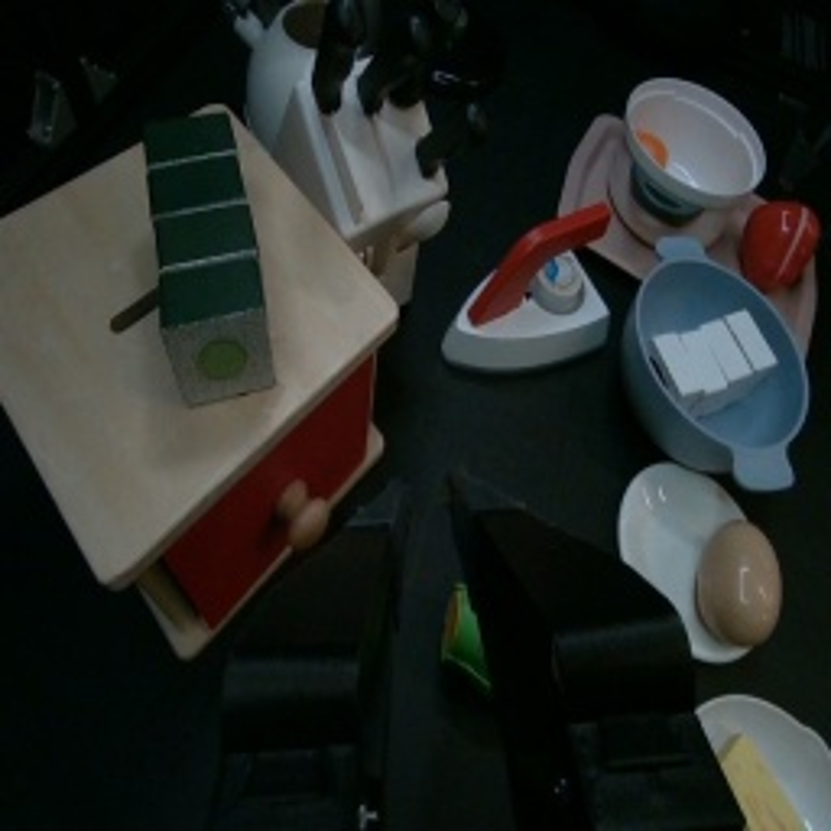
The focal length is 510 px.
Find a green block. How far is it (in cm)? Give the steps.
Position in the image: (219, 180)
Edges: (150, 194), (237, 178)
Size in pixels = sqrt((237 - 150)^2 + (194 - 178)^2) = 88 px
True size ≈ 3.4 cm
Depth = focal length * true size / size in pixels = 510 * 3.4 / 88 = 19.7 cm
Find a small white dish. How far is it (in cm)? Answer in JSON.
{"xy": [667, 514], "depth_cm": 34.9}
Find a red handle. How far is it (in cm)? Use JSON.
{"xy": [595, 222], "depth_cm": 34.7}
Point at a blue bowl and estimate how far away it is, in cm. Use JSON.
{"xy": [673, 287], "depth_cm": 39.3}
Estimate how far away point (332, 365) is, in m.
0.228
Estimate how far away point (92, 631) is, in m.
0.280
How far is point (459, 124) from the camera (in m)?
0.253
